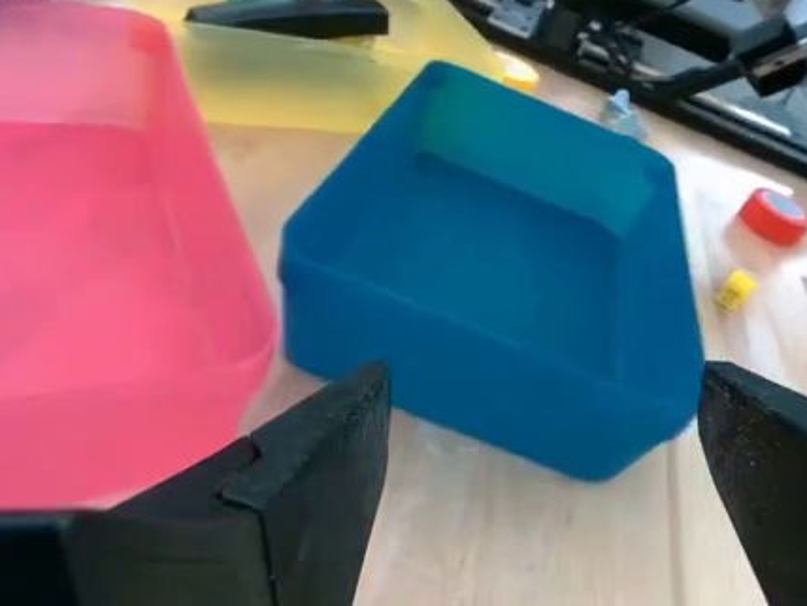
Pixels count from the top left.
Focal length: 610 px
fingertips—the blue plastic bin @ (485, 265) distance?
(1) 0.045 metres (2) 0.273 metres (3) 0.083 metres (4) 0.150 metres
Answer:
(2) 0.273 metres
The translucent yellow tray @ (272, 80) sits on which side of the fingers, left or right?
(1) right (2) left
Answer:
(2) left
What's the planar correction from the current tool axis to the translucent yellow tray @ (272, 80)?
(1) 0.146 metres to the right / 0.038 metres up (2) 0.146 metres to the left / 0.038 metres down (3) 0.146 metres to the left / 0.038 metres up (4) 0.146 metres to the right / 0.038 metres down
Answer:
(3) 0.146 metres to the left / 0.038 metres up
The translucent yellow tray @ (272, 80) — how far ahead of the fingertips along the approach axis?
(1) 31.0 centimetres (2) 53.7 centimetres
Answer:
(1) 31.0 centimetres
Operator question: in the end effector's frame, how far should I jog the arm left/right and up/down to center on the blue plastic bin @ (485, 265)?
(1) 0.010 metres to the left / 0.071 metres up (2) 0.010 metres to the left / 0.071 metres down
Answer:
(2) 0.010 metres to the left / 0.071 metres down
